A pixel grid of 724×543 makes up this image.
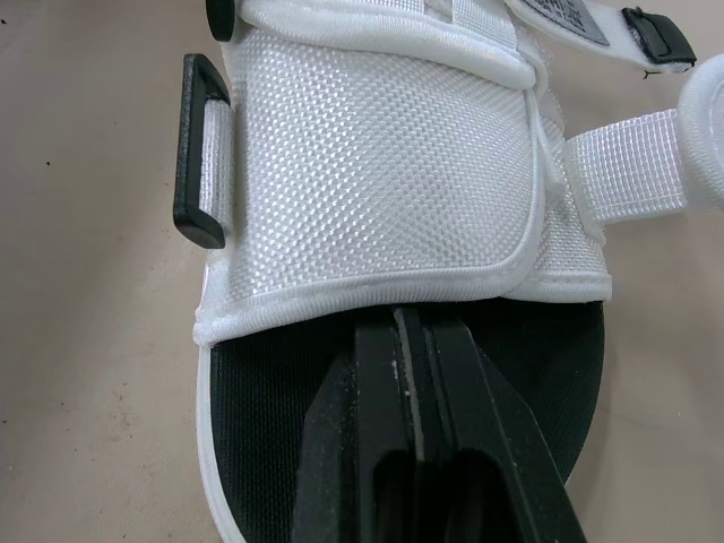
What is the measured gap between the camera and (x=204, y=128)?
0.280 ft

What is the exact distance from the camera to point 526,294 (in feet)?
0.33

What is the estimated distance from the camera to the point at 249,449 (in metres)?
0.09

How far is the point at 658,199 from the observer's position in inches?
4.03

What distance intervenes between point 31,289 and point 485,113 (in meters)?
0.12

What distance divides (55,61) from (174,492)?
0.14 m

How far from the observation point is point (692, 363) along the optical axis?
12.5 cm

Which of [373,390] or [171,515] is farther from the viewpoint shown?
[171,515]

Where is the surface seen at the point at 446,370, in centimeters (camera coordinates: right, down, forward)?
(1.3, 1.5, 6.6)

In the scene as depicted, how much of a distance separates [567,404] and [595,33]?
106 millimetres

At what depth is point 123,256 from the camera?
4.42 inches

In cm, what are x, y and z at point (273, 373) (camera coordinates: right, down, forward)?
(-1.8, 2.1, 9.0)

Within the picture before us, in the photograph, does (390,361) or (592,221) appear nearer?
(390,361)

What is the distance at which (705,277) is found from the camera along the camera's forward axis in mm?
142

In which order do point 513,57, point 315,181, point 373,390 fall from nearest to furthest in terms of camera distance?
point 373,390 → point 315,181 → point 513,57

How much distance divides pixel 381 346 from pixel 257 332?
2.7 cm

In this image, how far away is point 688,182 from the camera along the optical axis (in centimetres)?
9.8

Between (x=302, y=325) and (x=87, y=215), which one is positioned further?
(x=87, y=215)

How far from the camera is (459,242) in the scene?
8.5 centimetres

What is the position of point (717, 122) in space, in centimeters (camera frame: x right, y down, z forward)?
(7.4, -3.0, 9.0)

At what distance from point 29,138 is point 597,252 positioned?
0.16 metres

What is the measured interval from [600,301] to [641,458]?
0.04 metres

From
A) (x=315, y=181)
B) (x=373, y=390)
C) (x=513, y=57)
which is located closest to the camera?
(x=373, y=390)
